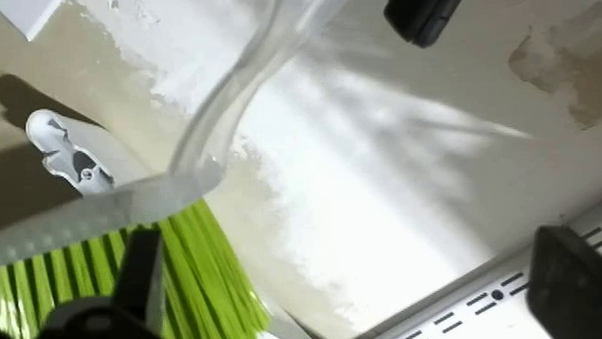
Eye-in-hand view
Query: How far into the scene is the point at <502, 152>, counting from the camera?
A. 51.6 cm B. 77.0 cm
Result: A
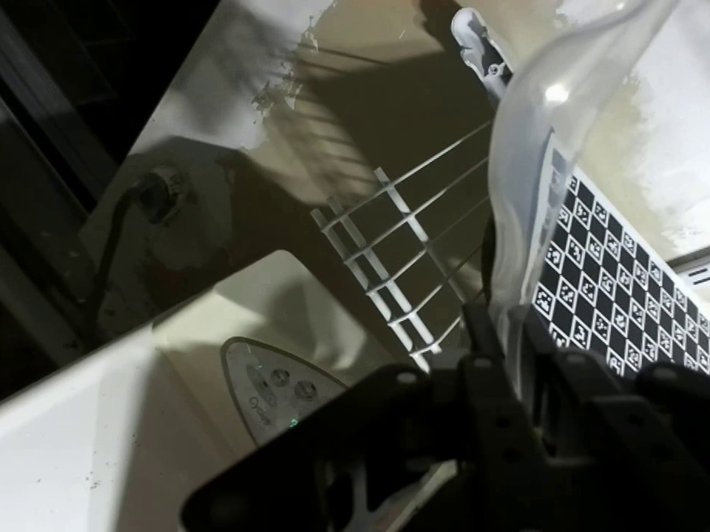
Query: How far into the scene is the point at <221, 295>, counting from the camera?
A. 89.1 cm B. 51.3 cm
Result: B
